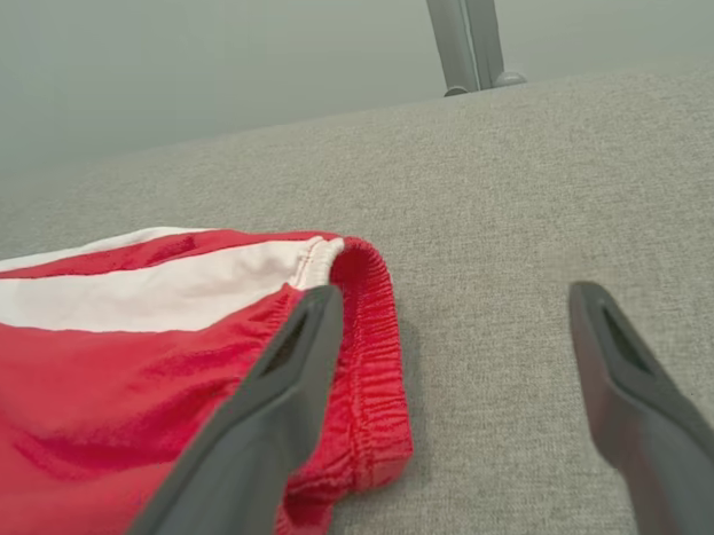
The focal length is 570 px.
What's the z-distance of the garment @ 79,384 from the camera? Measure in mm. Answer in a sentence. The distance from the camera to the garment @ 79,384 is 231 millimeters.
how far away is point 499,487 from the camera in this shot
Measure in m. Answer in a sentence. The depth of point 499,487 is 0.17 meters.
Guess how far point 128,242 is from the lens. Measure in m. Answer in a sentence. Point 128,242 sits 0.31 meters from the camera.
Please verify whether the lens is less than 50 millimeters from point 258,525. No.
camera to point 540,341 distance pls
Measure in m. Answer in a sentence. Looking through the camera, point 540,341 is about 0.20 meters away.
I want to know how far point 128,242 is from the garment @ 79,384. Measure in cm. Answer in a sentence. The distance separating point 128,242 and the garment @ 79,384 is roughly 10 centimeters.
